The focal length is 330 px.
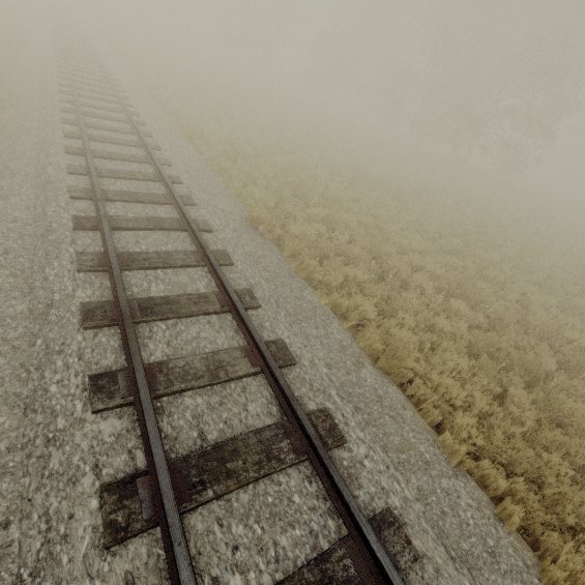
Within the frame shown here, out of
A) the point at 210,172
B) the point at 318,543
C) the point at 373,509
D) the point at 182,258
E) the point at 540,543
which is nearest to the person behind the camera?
the point at 318,543

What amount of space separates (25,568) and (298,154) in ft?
52.6

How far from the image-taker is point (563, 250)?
16.9m

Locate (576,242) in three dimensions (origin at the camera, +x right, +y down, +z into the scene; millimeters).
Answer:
(16117, -2842, 18918)

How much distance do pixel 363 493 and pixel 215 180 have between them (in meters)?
8.96

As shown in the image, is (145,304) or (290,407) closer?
(290,407)

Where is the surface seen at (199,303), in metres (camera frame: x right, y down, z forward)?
(-1.42, 0.17, 5.03)

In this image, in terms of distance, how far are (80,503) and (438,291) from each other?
909 centimetres

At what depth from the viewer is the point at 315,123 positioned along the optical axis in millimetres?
26627

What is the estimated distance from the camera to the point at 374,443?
4.17m

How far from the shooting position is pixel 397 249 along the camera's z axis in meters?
10.6

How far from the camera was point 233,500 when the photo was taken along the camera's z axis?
3.12 metres

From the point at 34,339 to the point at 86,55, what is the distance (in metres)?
23.1

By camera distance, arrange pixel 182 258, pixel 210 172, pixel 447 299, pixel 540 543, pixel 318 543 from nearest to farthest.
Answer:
pixel 318 543
pixel 540 543
pixel 182 258
pixel 447 299
pixel 210 172

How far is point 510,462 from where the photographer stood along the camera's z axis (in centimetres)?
515

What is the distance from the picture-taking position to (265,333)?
5.02 meters

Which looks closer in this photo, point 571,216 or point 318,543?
point 318,543

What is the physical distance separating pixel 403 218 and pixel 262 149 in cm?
755

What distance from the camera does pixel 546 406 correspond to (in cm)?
621

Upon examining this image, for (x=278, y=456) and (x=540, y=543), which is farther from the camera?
(x=540, y=543)

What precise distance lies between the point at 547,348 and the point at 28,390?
10.0 metres
